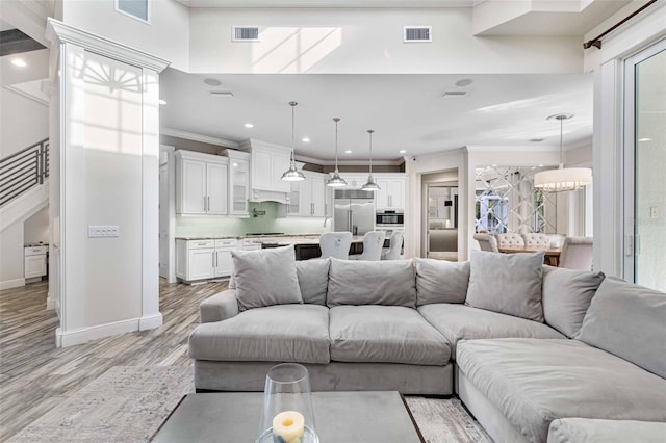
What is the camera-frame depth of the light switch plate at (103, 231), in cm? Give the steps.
Edges: (87, 231), (119, 231)
True span across the line of sight ≈ 30.2 cm
Apparent span = 119 − 87 = 32 px
Focal length ≈ 310 px
Depth = focal length × true span / apparent span = 310 × 30.2 / 32 = 292.6 cm
